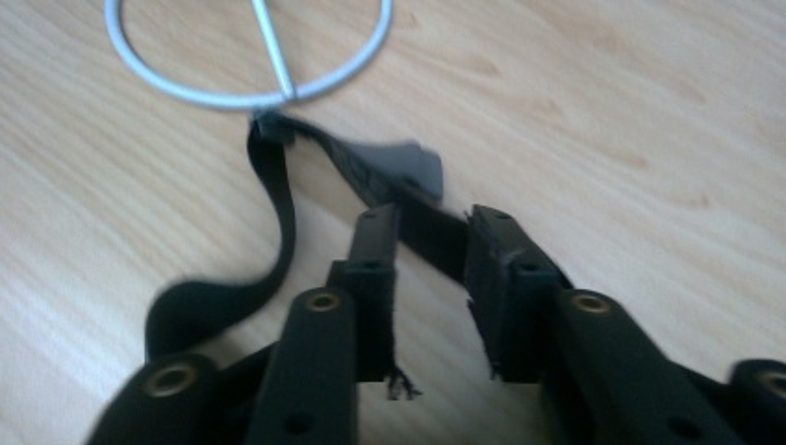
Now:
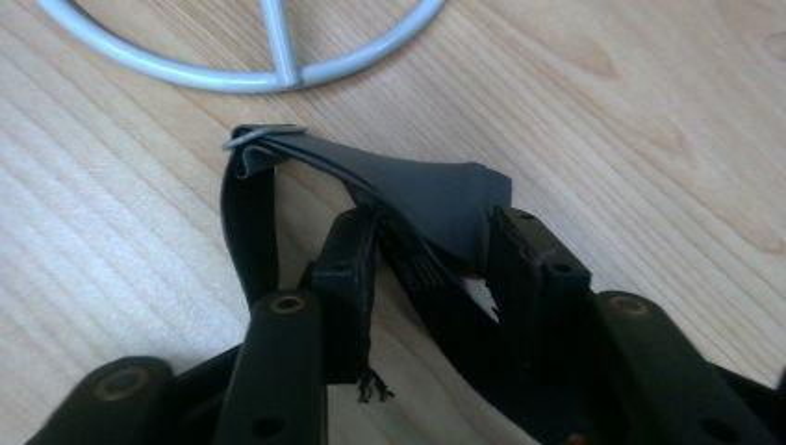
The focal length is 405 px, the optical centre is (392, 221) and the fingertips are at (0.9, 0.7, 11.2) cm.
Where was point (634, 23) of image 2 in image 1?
[504, 43]
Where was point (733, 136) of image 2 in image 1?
[587, 97]
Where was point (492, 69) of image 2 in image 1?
[417, 80]
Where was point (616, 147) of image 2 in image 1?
[508, 113]
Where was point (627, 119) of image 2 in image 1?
[512, 96]
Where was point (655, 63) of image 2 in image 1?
[523, 63]
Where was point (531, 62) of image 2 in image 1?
[441, 73]
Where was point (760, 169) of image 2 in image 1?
[613, 114]
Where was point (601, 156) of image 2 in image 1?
[499, 120]
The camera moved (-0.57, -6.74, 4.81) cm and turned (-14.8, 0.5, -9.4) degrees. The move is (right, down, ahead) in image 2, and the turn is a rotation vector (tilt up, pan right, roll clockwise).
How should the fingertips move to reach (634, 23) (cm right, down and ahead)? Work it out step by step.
Match in image 1: (504, 43)
Lens distortion: small
With the camera's turn undone = (504, 43) rotated by (14.8, -0.5, 9.4) degrees = (559, -74)
Shift in y = -74 − 23 = -97 px
Pixels from centre = -74 − 221 = -295 px
Depth = (focal length × move down − pixels from centre × move ahead) / shift = (405 × (-6.74) − (-295) × 4.81) / (-97) = (-2729.7 − (-1418.95)) / (-97) = -1310.75 / (-97) = 13.5 cm
Right of the camera ≈ 8.2 cm
Down from the camera ≈ -6.7 cm
Offset = (right, down, depth) − fingertips = (8.2, -6.7, 13.5) − (0.9, 0.7, 11.2) = (7.3, -7.4, 2.3) cm
If I closed now, would that point be between the fingertips? no
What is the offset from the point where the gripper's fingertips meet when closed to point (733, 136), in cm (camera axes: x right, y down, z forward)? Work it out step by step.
Match in image 1: (587, 97)
Lens distortion: small
With the camera's turn undone = (587, 97) rotated by (14.8, -0.5, 9.4) degrees = (633, 10)
Shift in y = 10 − 136 = -126 px
Pixels from centre = 10 − 221 = -211 px
Depth = (focal length × move down − pixels from centre × move ahead) / shift = (405 × (-6.74) − (-211) × 4.81) / (-126) = (-2729.7 − (-1014.91)) / (-126) = -1714.79 / (-126) = 13.6 cm
Right of the camera ≈ 11.6 cm
Down from the camera ≈ -2.9 cm
Offset = (right, down, depth) − fingertips = (11.6, -2.9, 13.6) − (0.9, 0.7, 11.2) = (10.7, -3.6, 2.4) cm
If I closed now, would that point be between the fingertips? no
